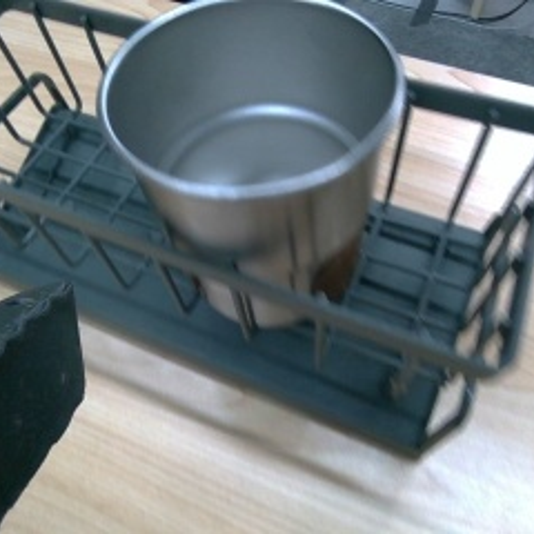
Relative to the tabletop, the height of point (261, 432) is 0.0 inches.
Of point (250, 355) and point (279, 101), point (279, 101) is higher.
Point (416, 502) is 0.0 inches above the tabletop.
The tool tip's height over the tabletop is 4.4 inches.
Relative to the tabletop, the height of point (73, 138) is 1.5 inches.
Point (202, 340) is 0.6 inches above the tabletop.
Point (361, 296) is 1.3 inches above the tabletop.
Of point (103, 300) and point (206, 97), point (206, 97) is higher.
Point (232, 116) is 3.6 inches above the tabletop.
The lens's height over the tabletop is 8.3 inches.
